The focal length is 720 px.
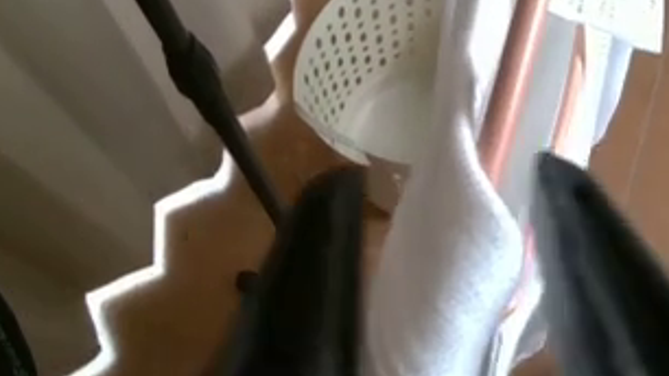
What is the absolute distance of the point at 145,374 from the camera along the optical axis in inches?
47.67

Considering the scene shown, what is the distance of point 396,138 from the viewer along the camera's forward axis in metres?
1.21

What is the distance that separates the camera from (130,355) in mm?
1228

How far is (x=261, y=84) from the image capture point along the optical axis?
4.476 feet

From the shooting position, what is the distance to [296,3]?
1.39 meters

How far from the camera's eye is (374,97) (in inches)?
48.90

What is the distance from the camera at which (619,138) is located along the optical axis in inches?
49.97

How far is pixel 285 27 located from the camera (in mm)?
1379
